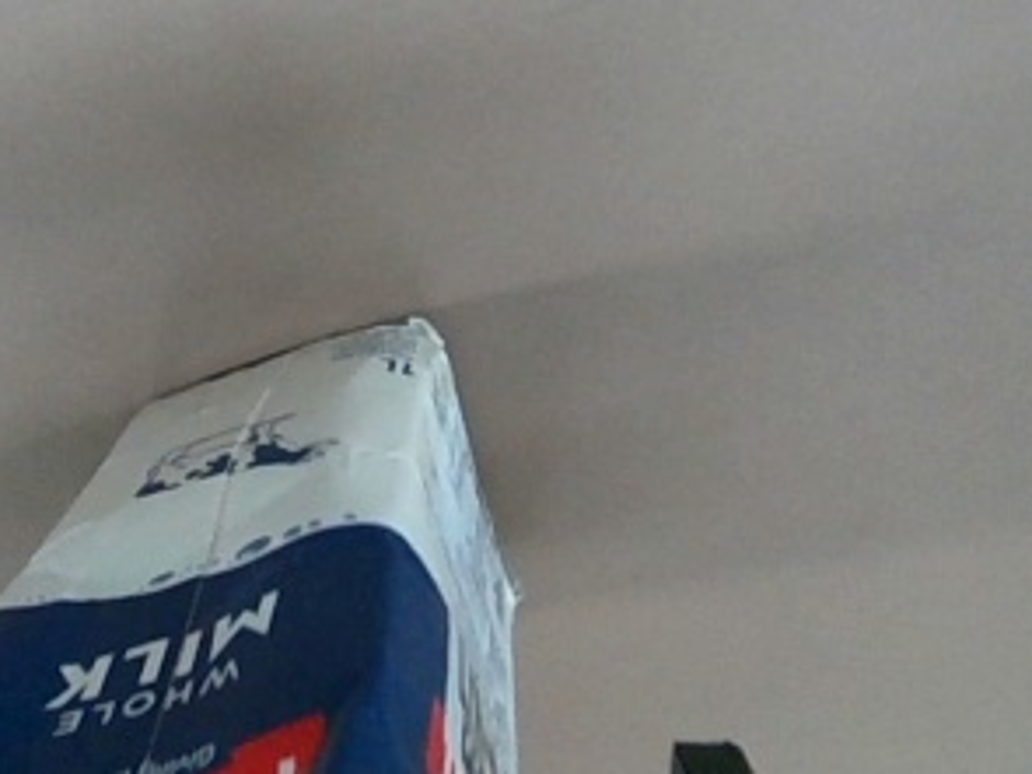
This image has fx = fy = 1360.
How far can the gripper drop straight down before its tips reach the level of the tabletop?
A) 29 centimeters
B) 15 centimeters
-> B)
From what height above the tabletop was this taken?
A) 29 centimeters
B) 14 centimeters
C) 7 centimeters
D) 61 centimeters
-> A)
